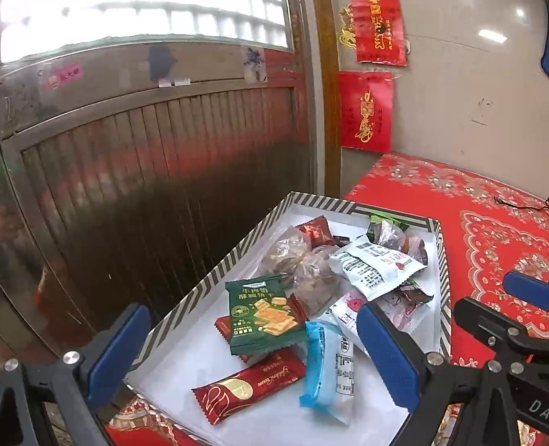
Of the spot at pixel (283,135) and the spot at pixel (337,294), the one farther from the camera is the spot at pixel (283,135).
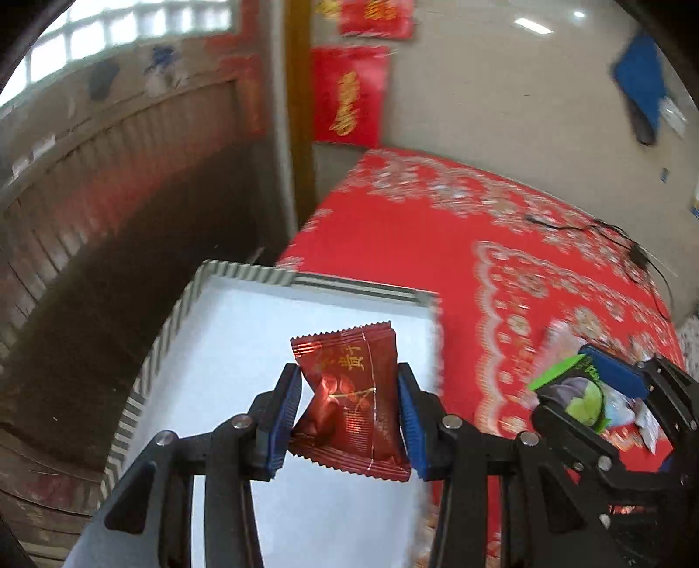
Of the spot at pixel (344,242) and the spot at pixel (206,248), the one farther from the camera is the spot at pixel (206,248).
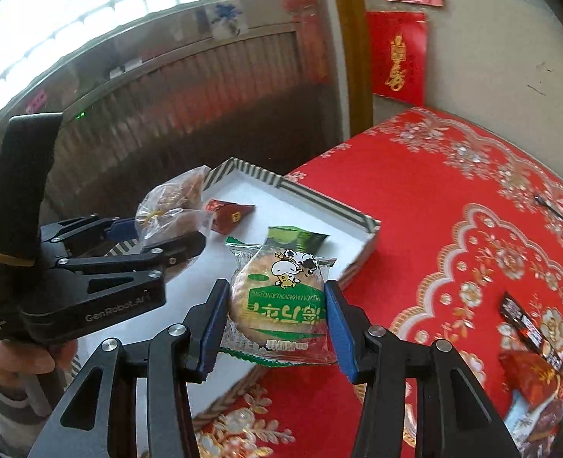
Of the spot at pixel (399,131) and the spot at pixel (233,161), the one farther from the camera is the spot at pixel (399,131).
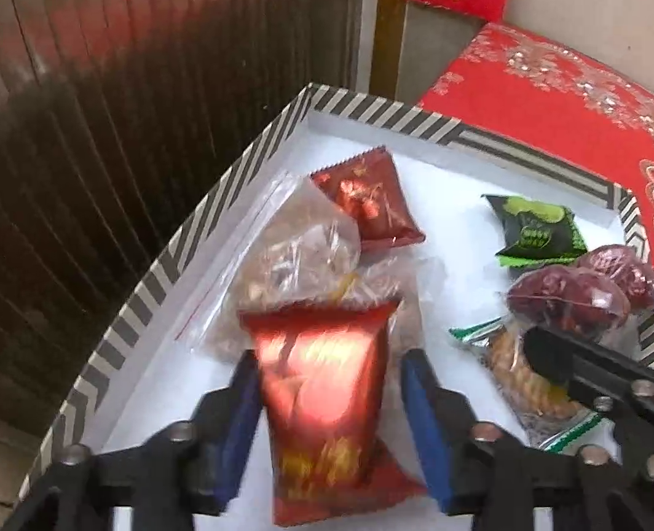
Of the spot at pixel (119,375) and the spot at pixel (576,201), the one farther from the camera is the spot at pixel (576,201).
